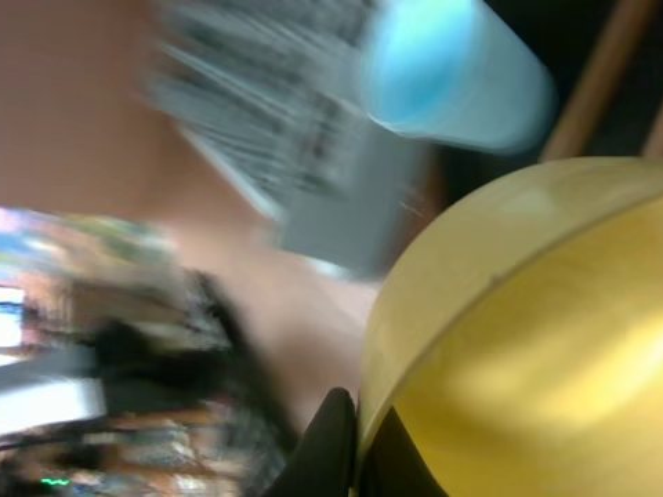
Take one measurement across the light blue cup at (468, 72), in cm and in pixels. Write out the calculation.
Physical size ≈ 10.8 cm
Edge pixels: (367, 56), (553, 87)
Apparent size = √((553 - 367)² + (87 - 56)²) = 189 px
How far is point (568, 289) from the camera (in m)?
0.130
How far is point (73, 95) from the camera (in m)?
0.778
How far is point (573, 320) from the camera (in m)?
0.134
